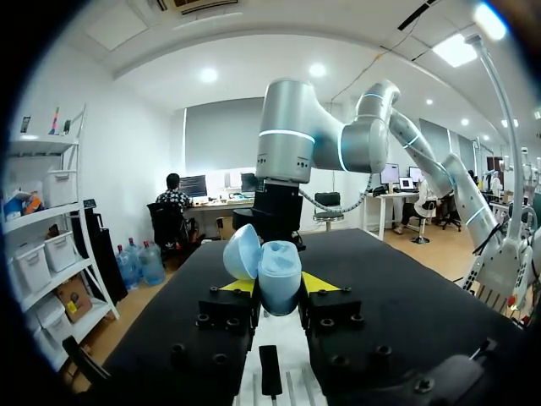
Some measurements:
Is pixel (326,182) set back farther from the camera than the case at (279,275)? Yes.
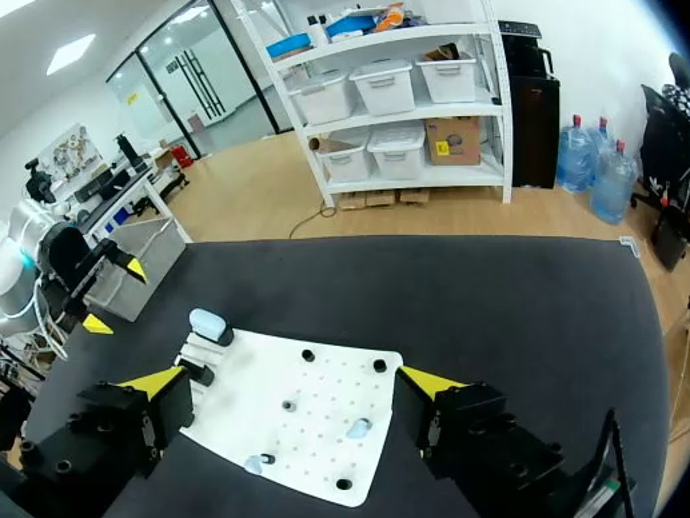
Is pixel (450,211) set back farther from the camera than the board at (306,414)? Yes.
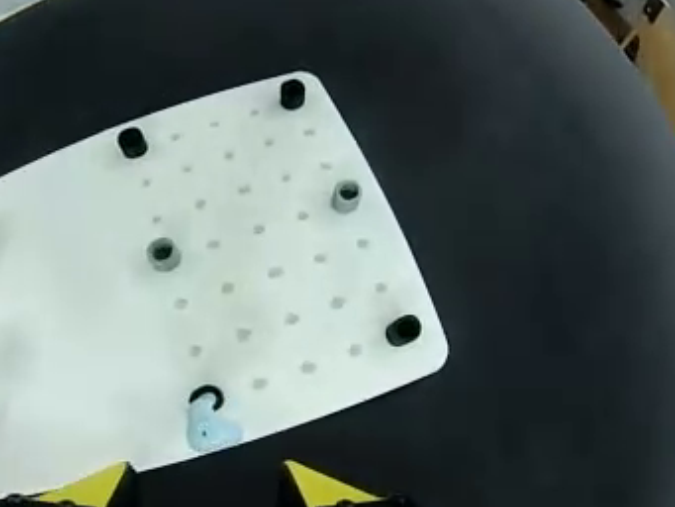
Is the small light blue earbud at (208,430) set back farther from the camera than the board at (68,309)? No.
